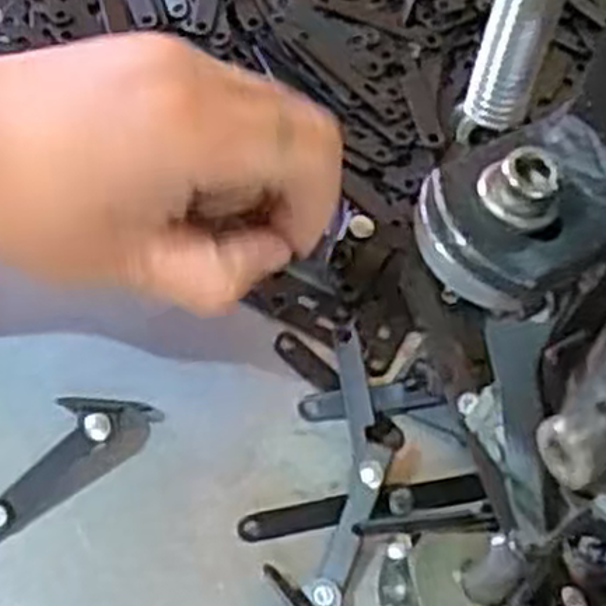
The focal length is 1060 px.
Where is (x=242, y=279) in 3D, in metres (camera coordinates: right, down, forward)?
(-0.017, -0.007, 0.299)

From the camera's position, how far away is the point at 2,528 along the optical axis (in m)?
0.308

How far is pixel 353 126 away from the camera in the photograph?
1.256 ft

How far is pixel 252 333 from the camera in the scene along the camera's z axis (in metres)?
0.350

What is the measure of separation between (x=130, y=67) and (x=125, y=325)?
101mm

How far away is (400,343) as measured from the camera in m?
0.354

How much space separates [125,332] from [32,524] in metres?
0.067

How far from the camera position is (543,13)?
175mm

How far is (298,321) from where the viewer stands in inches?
13.92

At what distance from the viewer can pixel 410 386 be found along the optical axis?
0.339 m

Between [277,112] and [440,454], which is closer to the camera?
[277,112]

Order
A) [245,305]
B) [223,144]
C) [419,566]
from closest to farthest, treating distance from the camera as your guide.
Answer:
[223,144], [419,566], [245,305]

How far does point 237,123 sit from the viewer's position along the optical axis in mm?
276

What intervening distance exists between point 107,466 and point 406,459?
0.093 m

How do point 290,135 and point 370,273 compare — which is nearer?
point 290,135

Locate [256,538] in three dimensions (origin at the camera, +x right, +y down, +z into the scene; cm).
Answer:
(-1.4, 6.8, 31.6)

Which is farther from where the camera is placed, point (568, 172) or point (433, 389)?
point (433, 389)

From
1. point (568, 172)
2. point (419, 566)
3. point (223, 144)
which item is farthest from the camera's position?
point (419, 566)

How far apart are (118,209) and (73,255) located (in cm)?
2.1

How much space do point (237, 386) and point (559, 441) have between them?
16.5cm

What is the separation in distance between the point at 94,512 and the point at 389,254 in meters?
0.125

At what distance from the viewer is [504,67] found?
187 millimetres

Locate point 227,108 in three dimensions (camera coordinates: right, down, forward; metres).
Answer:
(-0.020, -0.051, 0.274)
